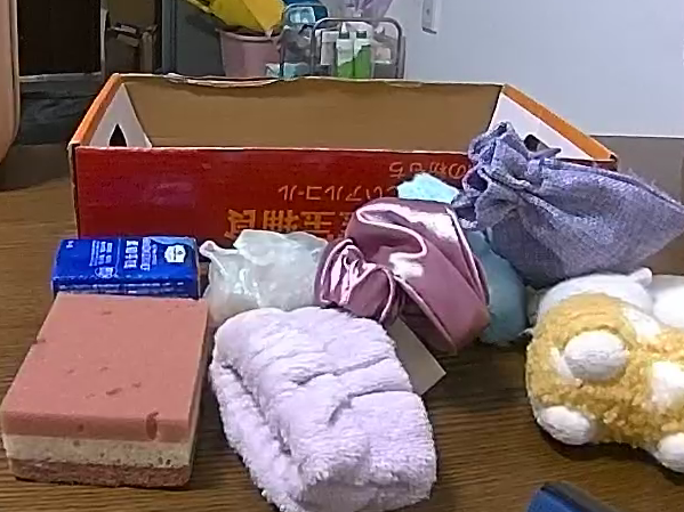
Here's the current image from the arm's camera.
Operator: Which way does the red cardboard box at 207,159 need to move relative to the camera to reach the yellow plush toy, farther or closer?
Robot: closer
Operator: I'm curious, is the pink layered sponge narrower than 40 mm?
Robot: no
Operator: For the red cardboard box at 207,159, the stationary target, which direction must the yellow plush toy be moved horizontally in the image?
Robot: left
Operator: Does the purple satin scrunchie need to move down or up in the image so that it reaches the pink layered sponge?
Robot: down
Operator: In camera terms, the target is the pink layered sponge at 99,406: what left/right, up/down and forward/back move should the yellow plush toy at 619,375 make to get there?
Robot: 193 mm to the left, then 8 mm down, then 7 mm back
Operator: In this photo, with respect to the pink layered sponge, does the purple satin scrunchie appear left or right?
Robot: right
